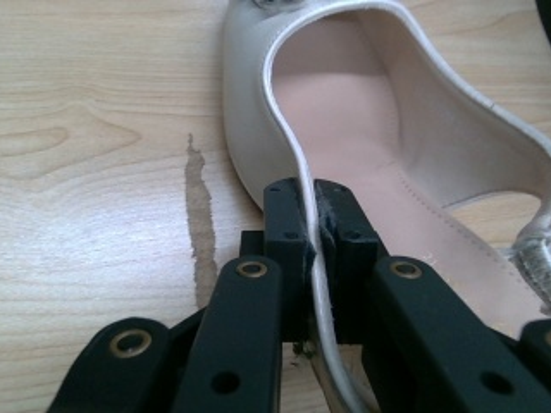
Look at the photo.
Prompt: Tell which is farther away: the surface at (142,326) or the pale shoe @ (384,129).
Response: the pale shoe @ (384,129)

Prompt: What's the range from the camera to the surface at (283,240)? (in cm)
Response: 8.1 cm

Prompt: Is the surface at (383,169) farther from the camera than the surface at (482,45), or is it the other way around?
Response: the surface at (482,45)

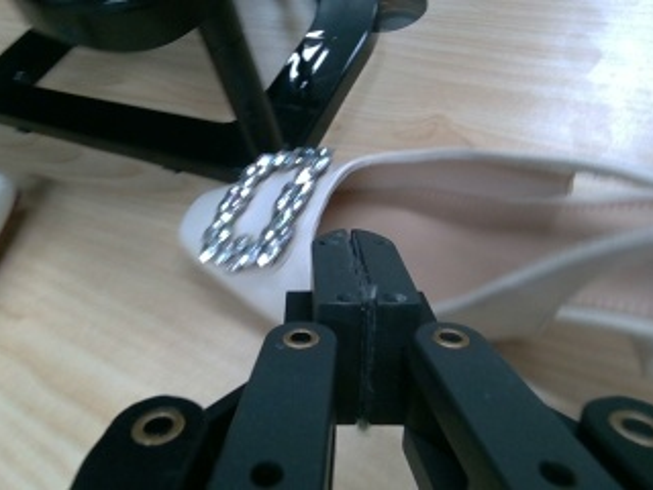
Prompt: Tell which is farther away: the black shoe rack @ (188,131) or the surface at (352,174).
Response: the black shoe rack @ (188,131)

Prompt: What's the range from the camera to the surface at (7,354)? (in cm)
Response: 19.6 cm

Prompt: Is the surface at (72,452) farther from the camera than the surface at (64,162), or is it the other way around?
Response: the surface at (64,162)

